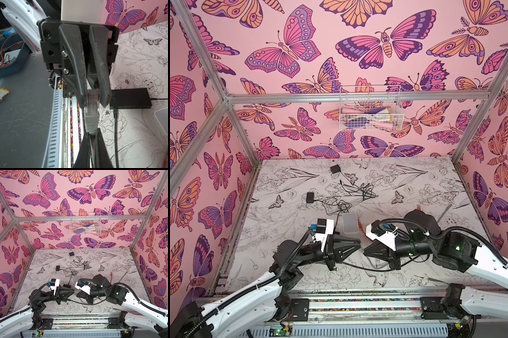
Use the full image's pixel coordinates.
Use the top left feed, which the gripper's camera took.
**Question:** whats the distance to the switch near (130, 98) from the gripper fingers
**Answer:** 28.4 cm

